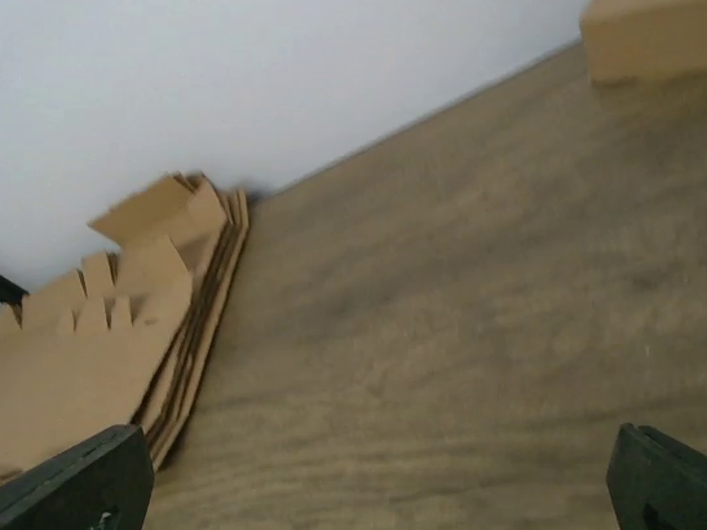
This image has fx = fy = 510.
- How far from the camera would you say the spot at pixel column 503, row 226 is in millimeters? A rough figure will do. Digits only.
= 383
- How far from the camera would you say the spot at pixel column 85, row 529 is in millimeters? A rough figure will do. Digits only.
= 79
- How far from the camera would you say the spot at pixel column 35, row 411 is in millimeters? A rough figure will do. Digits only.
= 617
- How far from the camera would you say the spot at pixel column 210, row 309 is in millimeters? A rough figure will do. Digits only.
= 536
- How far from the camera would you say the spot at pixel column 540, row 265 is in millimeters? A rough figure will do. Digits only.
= 340
